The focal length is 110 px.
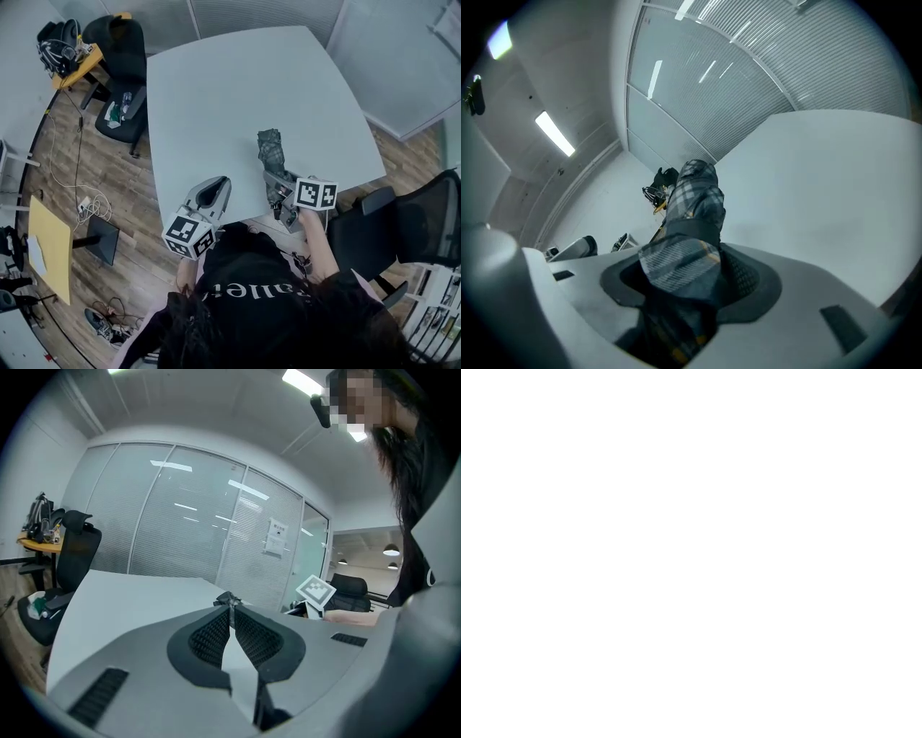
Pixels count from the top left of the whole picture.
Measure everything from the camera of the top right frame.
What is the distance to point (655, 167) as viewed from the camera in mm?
2558

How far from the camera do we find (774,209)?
23.1cm

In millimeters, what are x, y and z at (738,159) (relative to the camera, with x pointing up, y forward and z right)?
(154, 593, 272)

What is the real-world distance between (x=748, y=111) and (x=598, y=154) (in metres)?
3.284

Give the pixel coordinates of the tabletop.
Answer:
(822, 180)

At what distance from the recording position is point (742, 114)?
798 millimetres

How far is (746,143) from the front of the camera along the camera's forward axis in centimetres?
65.5

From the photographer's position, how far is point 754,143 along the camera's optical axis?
22.00 inches

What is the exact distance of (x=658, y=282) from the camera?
0.058 meters

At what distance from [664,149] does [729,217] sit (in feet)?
5.756

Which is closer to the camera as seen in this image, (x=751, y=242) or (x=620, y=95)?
(x=751, y=242)

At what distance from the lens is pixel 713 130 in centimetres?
109.3

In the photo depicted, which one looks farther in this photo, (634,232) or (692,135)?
(634,232)

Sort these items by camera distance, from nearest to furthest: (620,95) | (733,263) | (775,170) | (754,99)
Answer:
(733,263), (775,170), (754,99), (620,95)

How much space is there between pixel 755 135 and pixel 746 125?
31.8 centimetres

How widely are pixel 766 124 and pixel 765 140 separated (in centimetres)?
22.9

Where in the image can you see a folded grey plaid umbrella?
(690, 216)

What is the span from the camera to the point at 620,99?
1260mm

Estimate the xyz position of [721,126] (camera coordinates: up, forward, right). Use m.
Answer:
(0.605, 1.002, 0.301)
